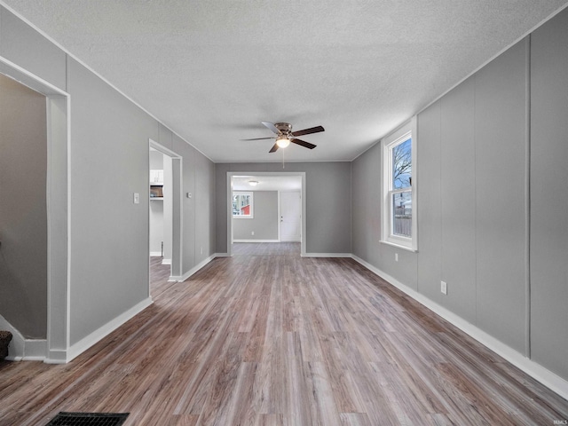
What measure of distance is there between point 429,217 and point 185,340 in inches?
115

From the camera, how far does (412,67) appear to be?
223cm

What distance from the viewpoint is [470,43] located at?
191 cm

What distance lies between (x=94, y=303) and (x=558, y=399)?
11.0 feet

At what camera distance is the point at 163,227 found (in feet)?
20.8

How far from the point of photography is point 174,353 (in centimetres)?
207

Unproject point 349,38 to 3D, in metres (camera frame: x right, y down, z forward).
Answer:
(0.46, -1.23, 1.83)

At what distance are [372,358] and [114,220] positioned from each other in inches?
104

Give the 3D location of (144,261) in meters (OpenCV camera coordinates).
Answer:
(-1.69, 0.58, 3.12)

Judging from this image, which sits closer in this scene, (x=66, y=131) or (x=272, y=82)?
(x=66, y=131)

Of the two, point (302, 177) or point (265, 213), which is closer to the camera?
point (302, 177)

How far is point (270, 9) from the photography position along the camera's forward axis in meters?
1.57

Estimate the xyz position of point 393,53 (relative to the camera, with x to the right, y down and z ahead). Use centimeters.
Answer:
(85, -124, 201)

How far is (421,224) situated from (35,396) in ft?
12.4

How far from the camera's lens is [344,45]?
1.90 meters

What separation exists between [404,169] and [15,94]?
444 cm

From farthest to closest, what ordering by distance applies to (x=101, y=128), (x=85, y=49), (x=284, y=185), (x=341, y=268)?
1. (x=284, y=185)
2. (x=341, y=268)
3. (x=101, y=128)
4. (x=85, y=49)

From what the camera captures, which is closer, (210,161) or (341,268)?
(341,268)

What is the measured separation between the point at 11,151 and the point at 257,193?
336 inches

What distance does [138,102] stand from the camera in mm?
2900

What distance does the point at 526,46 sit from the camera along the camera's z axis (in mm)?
1800

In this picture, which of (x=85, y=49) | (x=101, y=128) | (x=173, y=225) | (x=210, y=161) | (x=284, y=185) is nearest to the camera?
(x=85, y=49)

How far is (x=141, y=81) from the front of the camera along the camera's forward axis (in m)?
2.43
